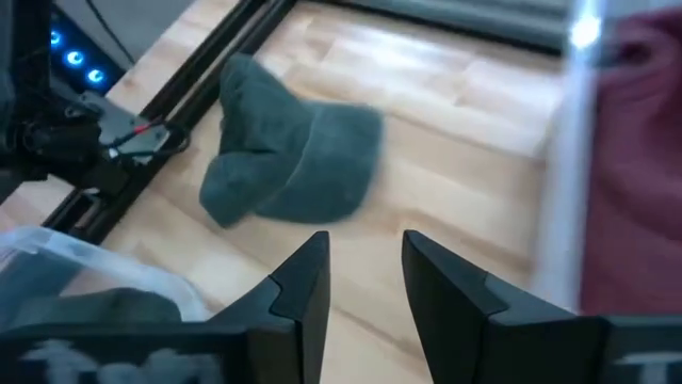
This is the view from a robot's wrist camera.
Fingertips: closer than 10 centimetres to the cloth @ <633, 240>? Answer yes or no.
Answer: No.
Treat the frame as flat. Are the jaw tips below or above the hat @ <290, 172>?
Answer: Below.
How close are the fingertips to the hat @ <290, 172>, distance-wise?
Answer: 24.3 centimetres.
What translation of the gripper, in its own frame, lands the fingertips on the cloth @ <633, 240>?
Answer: Right 16.1 centimetres, down 4.2 centimetres, forward 8.1 centimetres.
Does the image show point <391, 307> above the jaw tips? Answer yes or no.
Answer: No.
